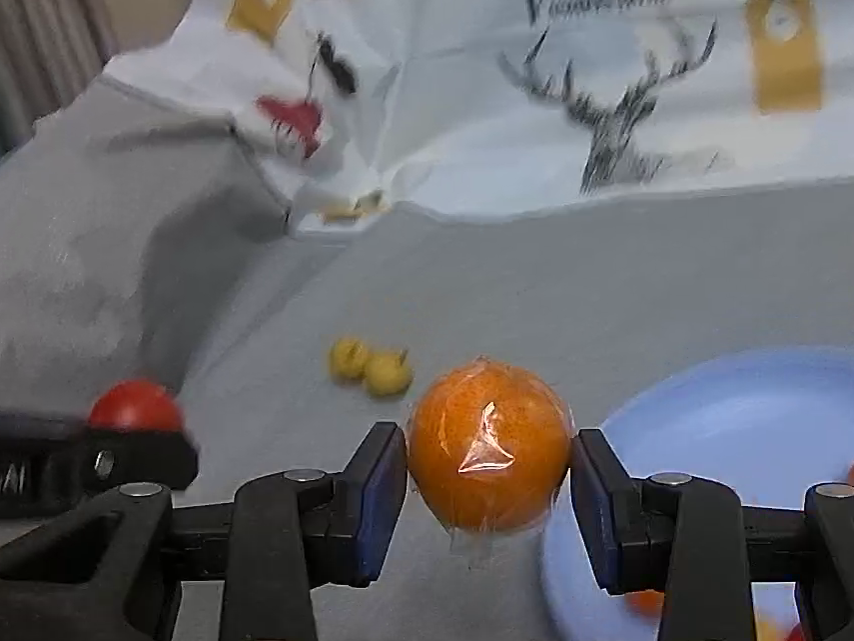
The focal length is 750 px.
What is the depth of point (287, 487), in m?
0.09
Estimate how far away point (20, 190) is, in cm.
40.3
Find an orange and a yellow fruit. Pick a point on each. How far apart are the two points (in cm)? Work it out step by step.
Orange: pixel (487, 435), depth ≈ 13.0 cm
Yellow fruit: pixel (349, 354), depth ≈ 43.4 cm
Difference across the image ≈ 8.5 cm
Depth difference = 43.4 − 13.0 = 30.4 cm
Distance = √(difference across the image² + depth difference²) = √(8.5² + 30.4²) = 31.6 cm
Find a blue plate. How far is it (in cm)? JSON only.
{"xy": [771, 421], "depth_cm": 33.3}
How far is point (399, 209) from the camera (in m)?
0.59
